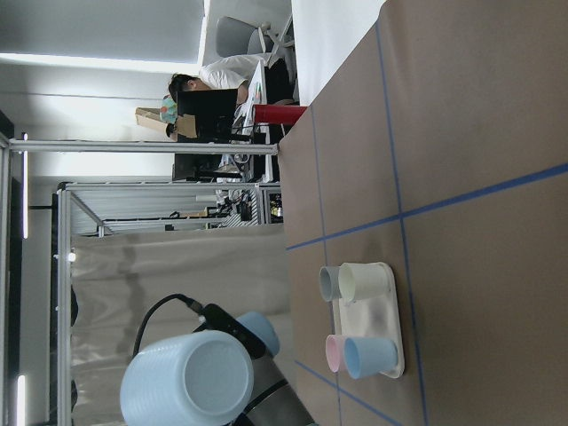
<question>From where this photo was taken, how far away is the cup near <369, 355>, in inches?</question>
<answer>About 30.0in.</answer>
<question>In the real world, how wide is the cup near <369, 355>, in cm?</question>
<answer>About 6.7cm, judging by the image.</answer>
